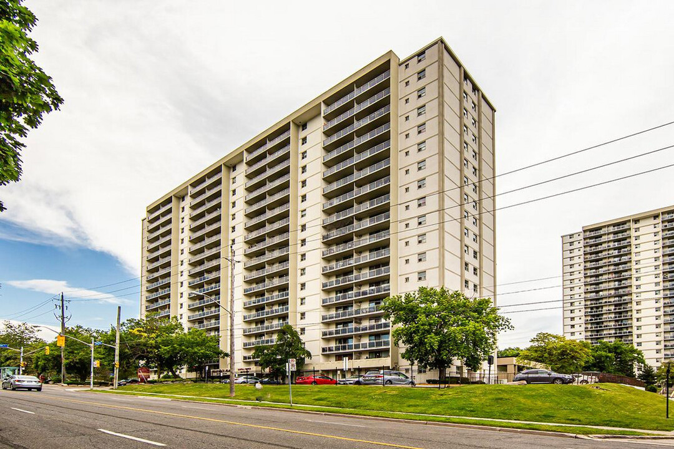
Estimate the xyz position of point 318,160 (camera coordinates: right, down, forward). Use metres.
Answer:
(-2.73, -9.48, 79.06)

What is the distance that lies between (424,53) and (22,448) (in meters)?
65.9

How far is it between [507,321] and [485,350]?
4714mm

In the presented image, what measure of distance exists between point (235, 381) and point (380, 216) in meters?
27.3

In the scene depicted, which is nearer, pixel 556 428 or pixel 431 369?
pixel 556 428

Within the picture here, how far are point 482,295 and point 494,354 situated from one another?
907cm

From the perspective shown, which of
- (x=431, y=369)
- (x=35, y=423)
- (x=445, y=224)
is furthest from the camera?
(x=445, y=224)

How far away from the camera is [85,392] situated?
5262 centimetres

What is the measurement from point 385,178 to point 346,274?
14507 mm

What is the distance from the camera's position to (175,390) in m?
53.2

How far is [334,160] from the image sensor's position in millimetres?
76688

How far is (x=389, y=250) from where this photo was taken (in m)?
66.8

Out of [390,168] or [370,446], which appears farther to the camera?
[390,168]

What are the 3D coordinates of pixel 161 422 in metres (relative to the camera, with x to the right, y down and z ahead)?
(-6.27, 7.07, 19.05)

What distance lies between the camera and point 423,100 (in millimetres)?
67750

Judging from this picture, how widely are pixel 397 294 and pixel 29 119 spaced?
57.5m

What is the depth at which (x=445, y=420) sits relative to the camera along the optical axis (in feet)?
79.4

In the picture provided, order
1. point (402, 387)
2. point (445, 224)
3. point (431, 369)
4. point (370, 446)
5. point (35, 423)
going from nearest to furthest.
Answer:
point (370, 446) → point (35, 423) → point (402, 387) → point (431, 369) → point (445, 224)

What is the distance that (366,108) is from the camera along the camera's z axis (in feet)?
238

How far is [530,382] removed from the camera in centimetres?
4625

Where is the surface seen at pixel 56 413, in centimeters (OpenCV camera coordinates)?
(-1176, 791, 2236)

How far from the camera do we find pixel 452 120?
2724 inches

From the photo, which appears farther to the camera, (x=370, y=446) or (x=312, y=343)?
(x=312, y=343)
